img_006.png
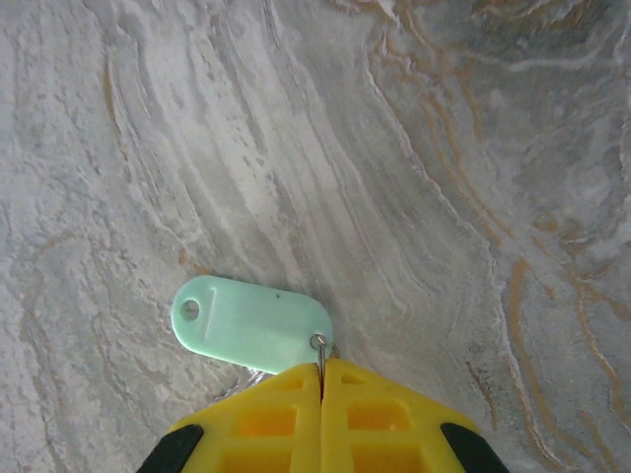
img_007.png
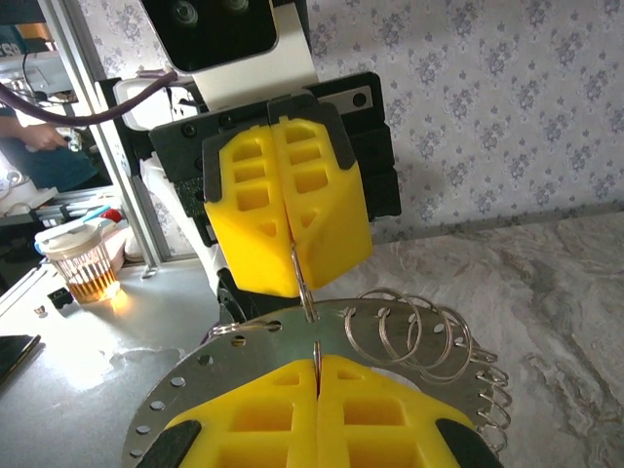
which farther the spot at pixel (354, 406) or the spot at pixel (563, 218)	the spot at pixel (563, 218)
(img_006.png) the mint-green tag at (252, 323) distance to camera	0.10 meters
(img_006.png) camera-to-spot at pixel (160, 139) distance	0.12 meters
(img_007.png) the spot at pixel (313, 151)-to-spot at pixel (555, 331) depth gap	0.34 meters
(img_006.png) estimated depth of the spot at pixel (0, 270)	0.13 meters
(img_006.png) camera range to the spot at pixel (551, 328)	0.10 meters
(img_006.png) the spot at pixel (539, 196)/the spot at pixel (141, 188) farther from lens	the spot at pixel (141, 188)
